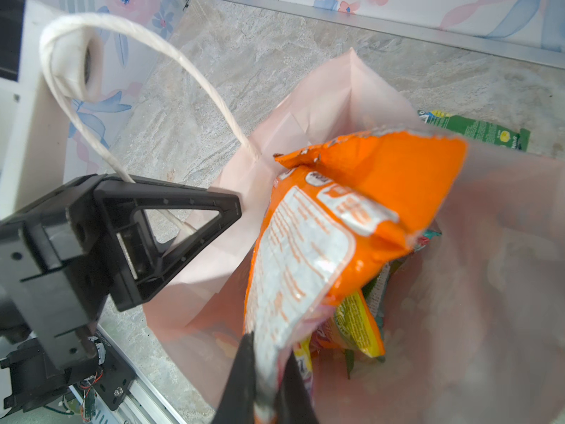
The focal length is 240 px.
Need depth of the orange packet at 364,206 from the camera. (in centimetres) 6.2 centimetres
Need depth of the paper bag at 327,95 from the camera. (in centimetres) 14.3 centimetres
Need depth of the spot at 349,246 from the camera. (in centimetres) 6.2 centimetres
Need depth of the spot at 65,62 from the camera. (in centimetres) 9.5 centimetres
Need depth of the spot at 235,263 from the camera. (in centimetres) 17.9 centimetres
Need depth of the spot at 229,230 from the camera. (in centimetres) 17.2 centimetres
